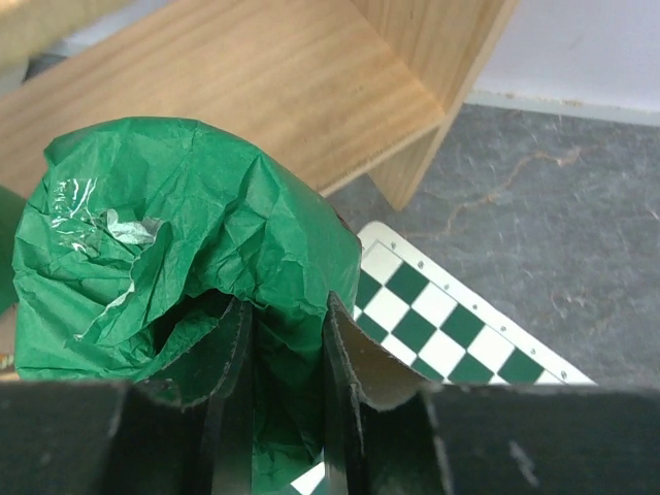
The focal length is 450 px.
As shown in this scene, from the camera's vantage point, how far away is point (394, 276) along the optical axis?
50.5 centimetres

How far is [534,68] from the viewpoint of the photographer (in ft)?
1.742

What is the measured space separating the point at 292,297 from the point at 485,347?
1.370 ft

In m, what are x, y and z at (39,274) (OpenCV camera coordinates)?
(-0.086, 0.008, 0.125)

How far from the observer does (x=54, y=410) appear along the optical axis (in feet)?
0.103

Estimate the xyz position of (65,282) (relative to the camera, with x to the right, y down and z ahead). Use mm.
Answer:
(-80, 10, 127)

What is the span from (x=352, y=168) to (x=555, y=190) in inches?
13.29

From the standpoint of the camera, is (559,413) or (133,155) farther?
(133,155)

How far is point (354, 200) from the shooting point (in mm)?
528

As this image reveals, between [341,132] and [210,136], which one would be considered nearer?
[210,136]

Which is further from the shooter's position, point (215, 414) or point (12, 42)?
point (12, 42)

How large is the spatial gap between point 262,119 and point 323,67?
0.060 meters

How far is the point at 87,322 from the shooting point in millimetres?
125

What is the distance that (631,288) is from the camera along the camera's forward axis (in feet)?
1.677

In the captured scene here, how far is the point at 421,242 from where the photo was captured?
517 millimetres

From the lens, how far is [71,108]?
12.30 inches

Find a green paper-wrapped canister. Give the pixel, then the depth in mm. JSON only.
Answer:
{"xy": [168, 227], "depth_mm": 125}

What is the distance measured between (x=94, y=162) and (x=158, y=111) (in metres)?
0.206
